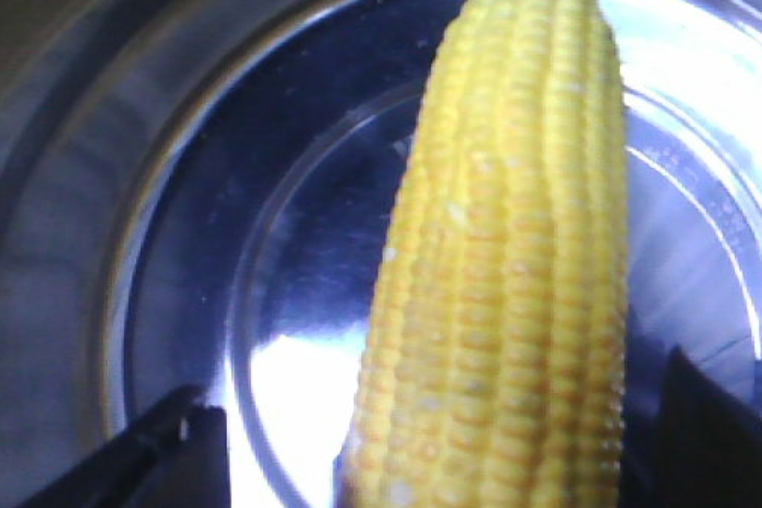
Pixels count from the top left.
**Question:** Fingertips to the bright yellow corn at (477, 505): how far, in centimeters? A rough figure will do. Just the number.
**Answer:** 2

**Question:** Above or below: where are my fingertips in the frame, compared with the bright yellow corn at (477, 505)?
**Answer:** above

